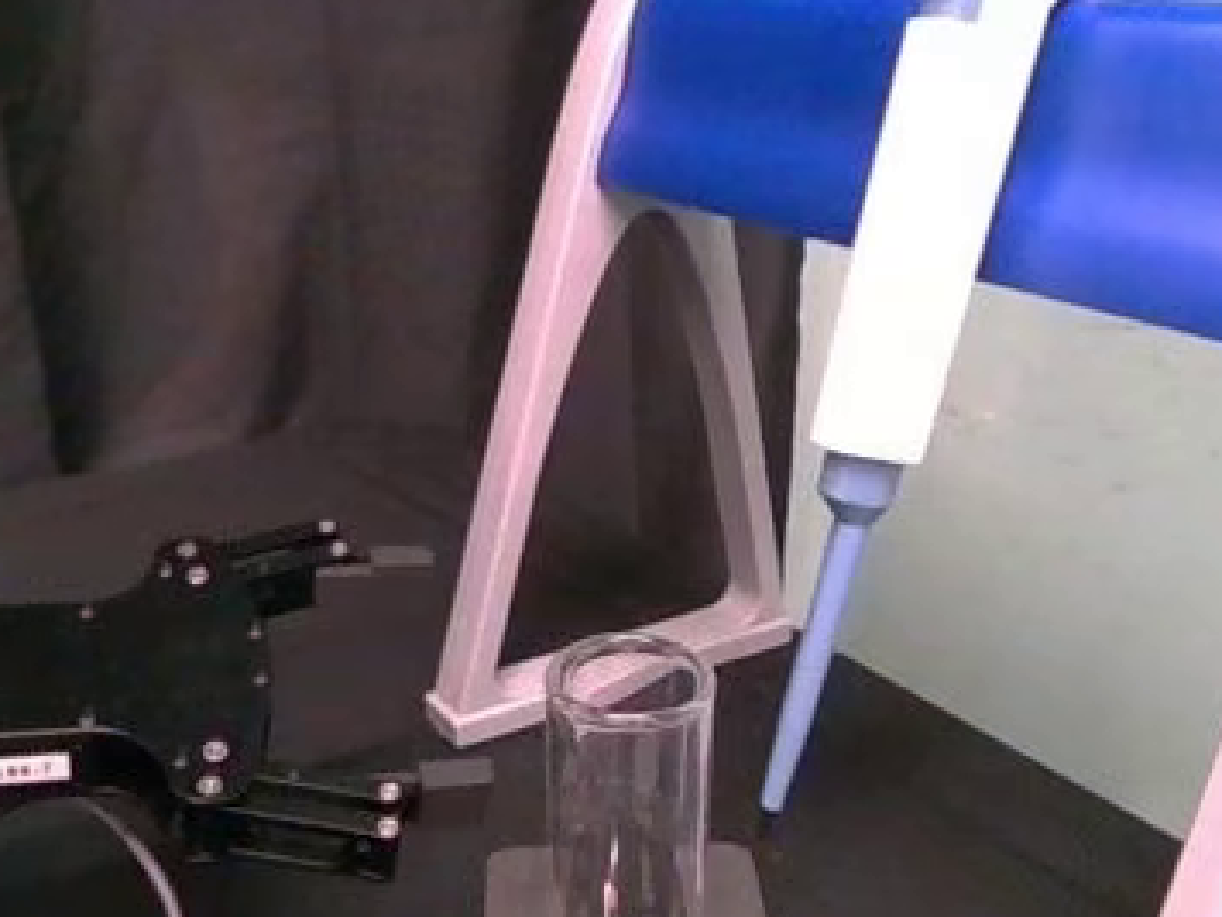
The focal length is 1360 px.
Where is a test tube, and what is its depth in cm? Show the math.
Location: (629, 692)
Edge pixels: (561, 899), (698, 899)
Apparent size = 698 - 561 = 137 px
Real size ≈ 1.5 cm
Distance = focal length × real size / apparent size = 1360 × 1.5 / 137 = 14.9 cm
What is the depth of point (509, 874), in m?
0.155
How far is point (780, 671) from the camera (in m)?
0.571
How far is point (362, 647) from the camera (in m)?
0.582
